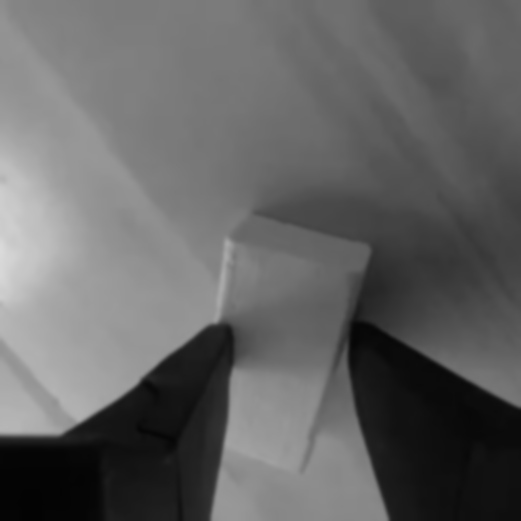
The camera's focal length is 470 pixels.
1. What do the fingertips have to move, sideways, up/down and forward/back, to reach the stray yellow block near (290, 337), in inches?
0.1 inches to the left, 0.2 inches up, 0.3 inches back
